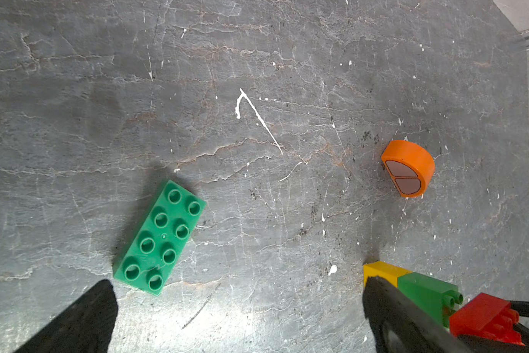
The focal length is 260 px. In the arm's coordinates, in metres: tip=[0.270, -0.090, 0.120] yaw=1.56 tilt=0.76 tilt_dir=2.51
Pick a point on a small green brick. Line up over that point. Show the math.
Small green brick: at (144, 267)
Spot straight below the gripper: (178, 248)
Gap right in the image ≈ -0.021 m
Gap up in the image ≈ -0.009 m
Image right, in the arm's axes = (cos(yaw), sin(yaw)) = (cos(1.56), sin(1.56)) = (0.011, 1.000)
Image up, in the arm's axes = (-sin(yaw), cos(yaw)) = (-1.000, 0.011)
Move = gap right × image right + gap up × image up = -0.021 × (0.011, 1.000) + (-0.009) × (-1.000, 0.011) = (0.009, -0.021) m
New position = tip + move = (0.270, -0.090) + (0.009, -0.021) = (0.279, -0.111) m
Length of the move = √(0.009² + (-0.021)²) = 0.023 m
Lined up to begin with (within 0.02 m)? 0.023 ≥ 0.02, so no
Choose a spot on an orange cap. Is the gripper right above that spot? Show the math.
Orange cap: at (407, 160)
Spot straight below the gripper: (178, 248)
Gap right in the image ≈ 0.262 m
Gap up in the image ≈ 0.066 m
Image right, in the arm's axes = (cos(yaw), sin(yaw)) = (cos(1.56), sin(1.56)) = (0.011, 1.000)
Image up, in the arm's axes = (-sin(yaw), cos(yaw)) = (-1.000, 0.011)
Move = gap right × image right + gap up × image up = 0.262 × (0.011, 1.000) + 0.066 × (-1.000, 0.011) = (-0.063, 0.263) m
New position = tip + move = (0.270, -0.090) + (-0.063, 0.263) = (0.207, 0.173) m
Length of the move = √((-0.063)² + 0.263²) = 0.270 m
Lined up (within 0.02 m)? 0.270 ≥ 0.02, so no
